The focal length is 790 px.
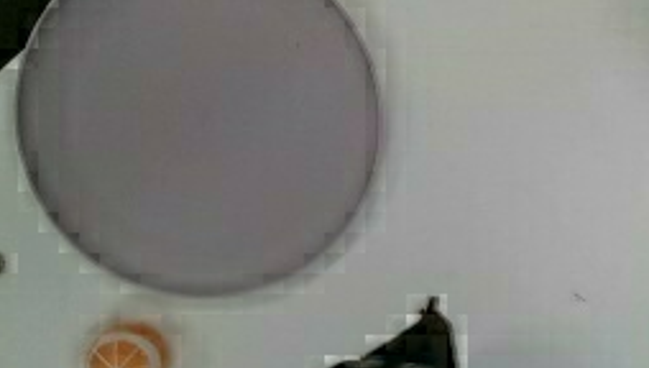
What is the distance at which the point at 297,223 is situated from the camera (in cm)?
53.4

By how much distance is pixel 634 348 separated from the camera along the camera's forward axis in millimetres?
517

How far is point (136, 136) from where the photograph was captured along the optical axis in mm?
546

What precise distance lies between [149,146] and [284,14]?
127mm

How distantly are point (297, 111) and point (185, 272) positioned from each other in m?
0.132

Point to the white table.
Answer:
[571,136]

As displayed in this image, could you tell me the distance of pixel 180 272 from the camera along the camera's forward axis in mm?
541

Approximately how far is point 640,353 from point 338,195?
0.233m

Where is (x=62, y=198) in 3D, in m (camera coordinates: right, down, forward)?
(-0.174, 0.010, 0.552)

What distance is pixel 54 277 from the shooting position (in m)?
0.572

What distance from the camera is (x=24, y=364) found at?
573 mm

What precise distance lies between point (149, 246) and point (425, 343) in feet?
1.394

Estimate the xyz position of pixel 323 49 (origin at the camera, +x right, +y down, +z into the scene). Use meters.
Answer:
(0.000, -0.090, 0.536)

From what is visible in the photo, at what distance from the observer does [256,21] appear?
53.9cm

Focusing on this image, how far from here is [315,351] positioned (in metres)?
0.547
